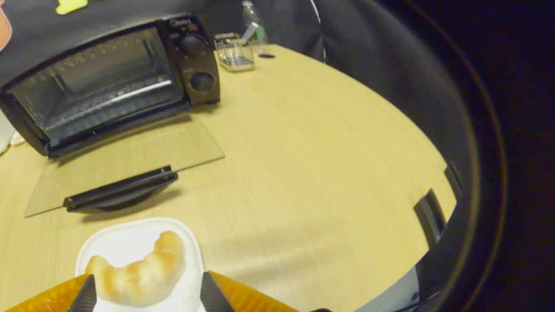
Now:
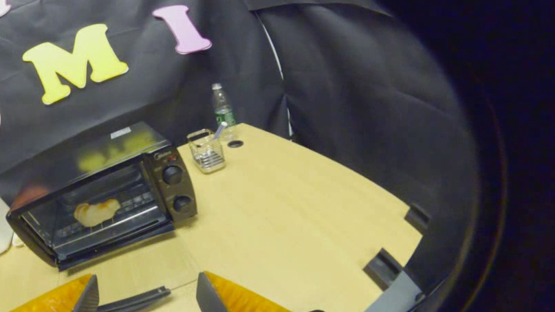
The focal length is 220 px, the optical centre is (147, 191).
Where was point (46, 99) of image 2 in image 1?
[60, 9]
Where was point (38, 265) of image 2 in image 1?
[31, 158]
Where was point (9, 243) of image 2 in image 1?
[8, 143]
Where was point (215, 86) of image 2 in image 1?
[246, 3]
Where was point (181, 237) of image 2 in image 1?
[198, 122]
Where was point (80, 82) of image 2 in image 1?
out of view
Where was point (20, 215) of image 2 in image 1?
[9, 90]
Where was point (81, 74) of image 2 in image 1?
out of view
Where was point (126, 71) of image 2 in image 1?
out of view
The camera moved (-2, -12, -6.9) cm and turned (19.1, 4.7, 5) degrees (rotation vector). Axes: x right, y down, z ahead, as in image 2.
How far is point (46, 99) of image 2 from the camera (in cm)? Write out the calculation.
In image 1: (60, 9)
Lens distortion: too large to triangulate
Depth ~ 70.5 cm
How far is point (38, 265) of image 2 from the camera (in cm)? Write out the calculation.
In image 1: (31, 158)
Lens distortion: too large to triangulate
Depth ~ 48.7 cm
